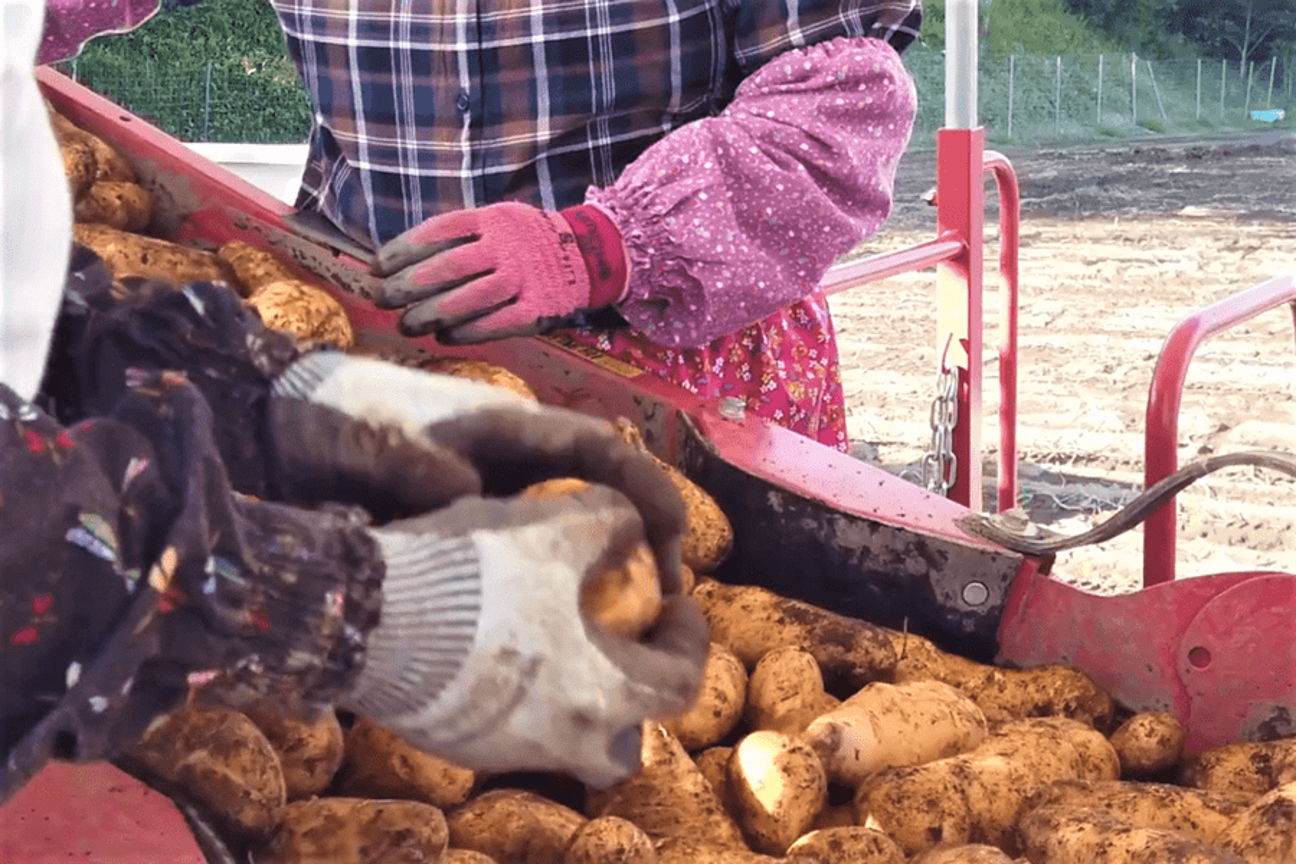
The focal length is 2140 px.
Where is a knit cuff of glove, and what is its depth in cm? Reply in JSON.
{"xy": [419, 624], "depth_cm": 97.9}
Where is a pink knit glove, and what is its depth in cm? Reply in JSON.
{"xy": [500, 272], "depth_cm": 150.1}
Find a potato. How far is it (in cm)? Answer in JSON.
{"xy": [1146, 805], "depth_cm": 139.7}
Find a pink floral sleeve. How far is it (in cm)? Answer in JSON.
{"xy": [762, 190], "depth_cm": 162.5}
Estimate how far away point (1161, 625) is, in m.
1.493
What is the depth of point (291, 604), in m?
0.961
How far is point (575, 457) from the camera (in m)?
1.062
